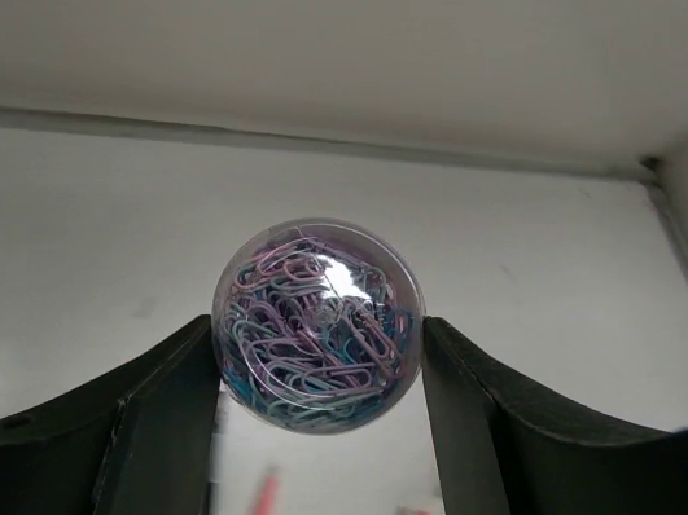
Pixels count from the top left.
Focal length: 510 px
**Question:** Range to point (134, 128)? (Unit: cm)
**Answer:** 41

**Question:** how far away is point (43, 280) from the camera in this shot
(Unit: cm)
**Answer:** 33

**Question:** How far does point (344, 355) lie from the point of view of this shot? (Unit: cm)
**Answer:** 13

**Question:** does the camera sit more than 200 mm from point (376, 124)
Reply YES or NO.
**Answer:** YES

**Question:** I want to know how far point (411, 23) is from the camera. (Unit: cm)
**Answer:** 38

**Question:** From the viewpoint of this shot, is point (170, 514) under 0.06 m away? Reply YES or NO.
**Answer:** NO

